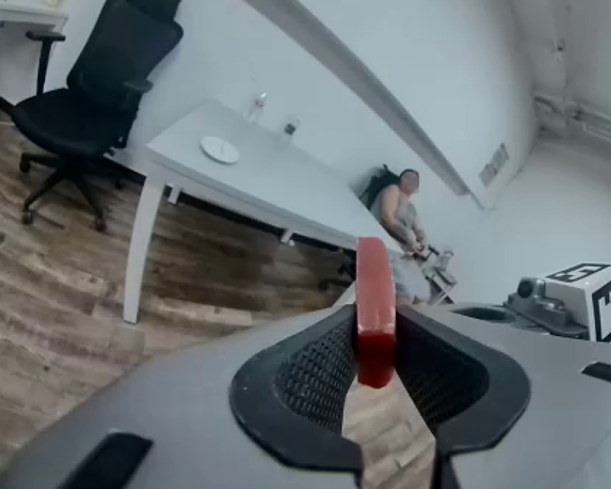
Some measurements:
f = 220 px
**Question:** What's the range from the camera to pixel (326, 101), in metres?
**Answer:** 1.287 metres

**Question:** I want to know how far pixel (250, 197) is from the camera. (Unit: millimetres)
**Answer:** 591 millimetres

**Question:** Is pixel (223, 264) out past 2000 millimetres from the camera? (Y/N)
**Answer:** N

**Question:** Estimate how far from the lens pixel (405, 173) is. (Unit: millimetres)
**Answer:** 1636 millimetres

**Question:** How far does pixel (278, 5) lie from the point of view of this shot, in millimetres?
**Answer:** 836 millimetres

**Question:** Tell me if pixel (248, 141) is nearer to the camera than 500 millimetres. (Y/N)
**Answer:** N

